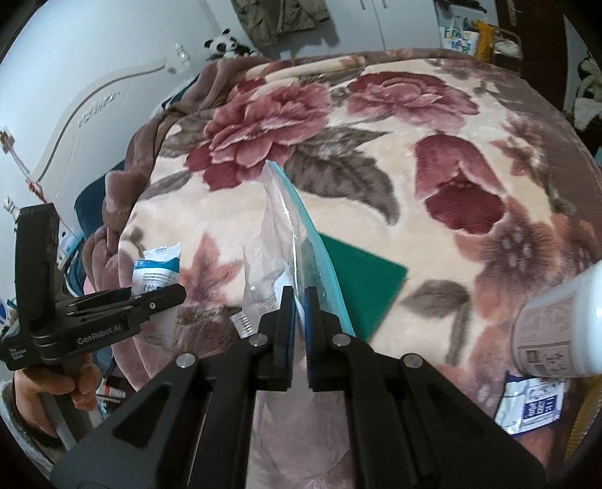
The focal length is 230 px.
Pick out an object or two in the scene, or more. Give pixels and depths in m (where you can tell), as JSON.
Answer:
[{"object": "clear bag", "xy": [289, 233]}, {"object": "gauze packet", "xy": [155, 269], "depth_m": 0.181}]

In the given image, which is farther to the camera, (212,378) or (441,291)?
(441,291)

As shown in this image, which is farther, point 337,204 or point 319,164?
point 319,164

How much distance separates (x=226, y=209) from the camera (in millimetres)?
450

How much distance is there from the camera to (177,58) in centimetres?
102.4

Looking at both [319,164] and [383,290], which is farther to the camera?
[319,164]

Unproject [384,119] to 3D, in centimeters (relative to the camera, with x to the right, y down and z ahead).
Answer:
(20.7, -28.5, 47.0)

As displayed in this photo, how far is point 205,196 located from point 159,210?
144 mm

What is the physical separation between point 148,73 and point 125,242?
48.02 inches

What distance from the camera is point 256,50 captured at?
1.31m

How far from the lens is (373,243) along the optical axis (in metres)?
0.30

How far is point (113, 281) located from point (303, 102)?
2.519ft

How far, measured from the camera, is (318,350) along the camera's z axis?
77 mm

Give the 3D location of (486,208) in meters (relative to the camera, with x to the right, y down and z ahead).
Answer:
(0.281, -0.046, 0.258)

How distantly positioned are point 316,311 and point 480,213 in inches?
12.20

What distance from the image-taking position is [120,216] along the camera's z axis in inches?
21.15

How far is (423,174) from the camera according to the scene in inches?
13.24

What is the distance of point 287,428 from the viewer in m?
0.20
